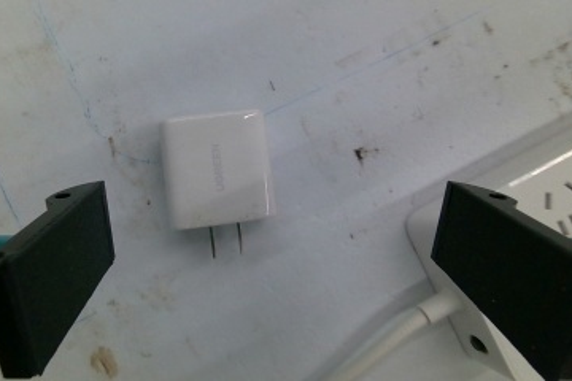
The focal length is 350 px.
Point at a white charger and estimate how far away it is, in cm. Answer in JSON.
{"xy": [215, 143], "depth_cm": 14.9}
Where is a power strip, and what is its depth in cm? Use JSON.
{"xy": [534, 178], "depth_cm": 15.7}
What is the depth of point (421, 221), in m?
0.168
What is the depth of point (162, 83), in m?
0.174
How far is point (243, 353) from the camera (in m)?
0.171
